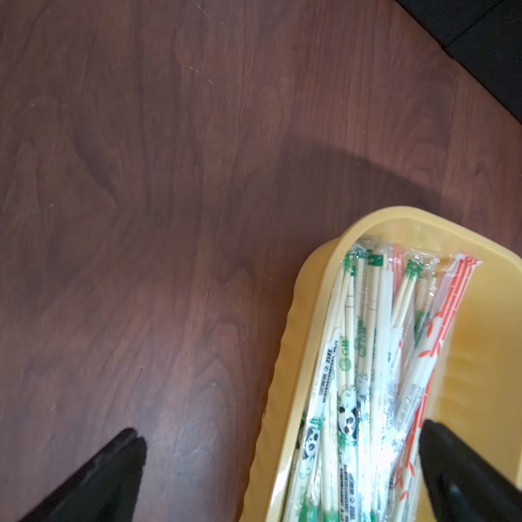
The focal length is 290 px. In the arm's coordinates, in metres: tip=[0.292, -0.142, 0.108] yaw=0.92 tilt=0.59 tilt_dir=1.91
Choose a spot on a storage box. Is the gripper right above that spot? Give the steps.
Storage box: at (500, 344)
Spot straight below the gripper: (236, 352)
Offset right in the image ≈ 0.179 m
Offset up in the image ≈ -0.003 m
Image right, in the arm's axes = (cos(yaw), sin(yaw)) = (cos(0.92), sin(0.92)) = (0.606, 0.796)
Image up, in the arm's axes = (-sin(yaw), cos(yaw)) = (-0.796, 0.606)
Move = offset right × image right + offset up × image up = 0.179 × (0.606, 0.796) + (-0.003) × (-0.796, 0.606) = (0.111, 0.141) m
Target = tip + move = (0.292, -0.142) + (0.111, 0.141) = (0.403, -0.001) m
Distance to move = √(0.111² + 0.141²) = 0.179 m
Lined up (within 0.02 m)? 0.179 ≥ 0.02, so no
